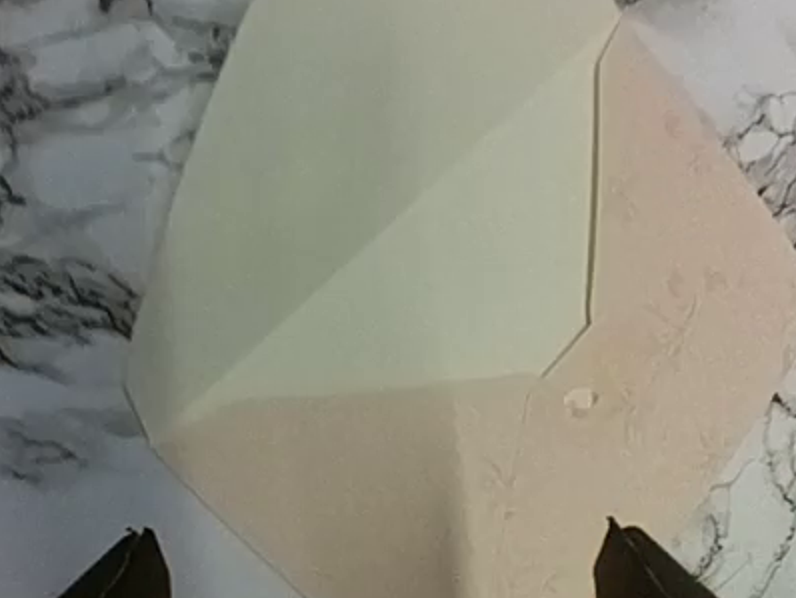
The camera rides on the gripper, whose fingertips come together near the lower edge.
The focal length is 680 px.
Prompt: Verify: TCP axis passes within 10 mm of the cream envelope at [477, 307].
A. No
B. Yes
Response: A. No

